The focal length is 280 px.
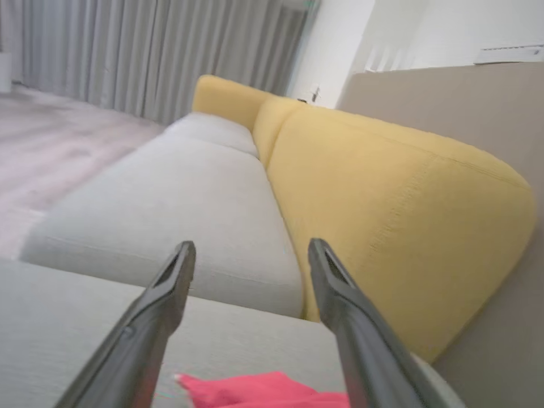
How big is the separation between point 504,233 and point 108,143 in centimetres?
230.9

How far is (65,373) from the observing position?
0.219 metres

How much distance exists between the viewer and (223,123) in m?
2.203

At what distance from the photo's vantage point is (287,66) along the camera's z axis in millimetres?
3381

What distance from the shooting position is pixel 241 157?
1.326 metres

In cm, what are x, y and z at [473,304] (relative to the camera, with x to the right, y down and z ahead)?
(37.3, 18.7, 52.8)

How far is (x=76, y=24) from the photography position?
113.40 inches

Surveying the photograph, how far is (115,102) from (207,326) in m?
3.626

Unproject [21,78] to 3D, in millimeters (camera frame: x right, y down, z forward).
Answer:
(-2824, -1436, 2955)

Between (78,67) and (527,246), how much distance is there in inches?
156.18

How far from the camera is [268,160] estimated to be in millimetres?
1585

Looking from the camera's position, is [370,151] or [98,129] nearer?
[370,151]

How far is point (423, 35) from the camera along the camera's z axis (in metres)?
1.494

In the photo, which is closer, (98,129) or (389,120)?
(389,120)

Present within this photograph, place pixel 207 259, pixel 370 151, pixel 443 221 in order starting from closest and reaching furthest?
pixel 443 221 → pixel 207 259 → pixel 370 151

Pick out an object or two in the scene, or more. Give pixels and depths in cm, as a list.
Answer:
- red cloth (253, 387): 21.4 cm

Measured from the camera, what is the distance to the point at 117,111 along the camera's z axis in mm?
3194

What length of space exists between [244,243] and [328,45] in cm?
205.8
